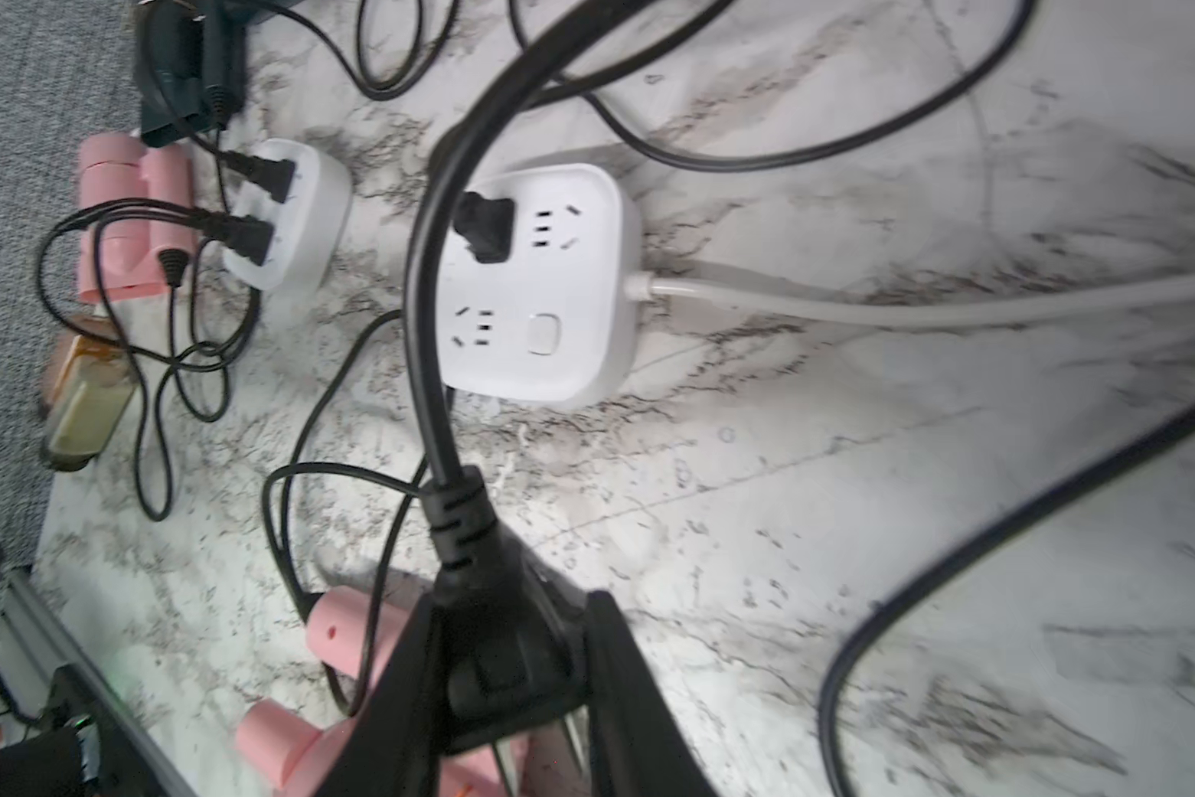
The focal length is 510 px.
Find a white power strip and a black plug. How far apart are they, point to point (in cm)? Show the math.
White power strip: pixel (537, 315), depth ≈ 22.0 cm
Black plug: pixel (481, 216), depth ≈ 21.8 cm
Offset in the image plane ≈ 4.6 cm
Depth offset = 22.0 - 21.8 = 0.2 cm
Straight-line distance = sqrt(offset in the image plane^2 + depth offset^2) = sqrt(4.6^2 + 0.2^2) = 4.6 cm
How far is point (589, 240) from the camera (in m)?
0.212
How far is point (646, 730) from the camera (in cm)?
6.5
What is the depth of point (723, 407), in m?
0.200
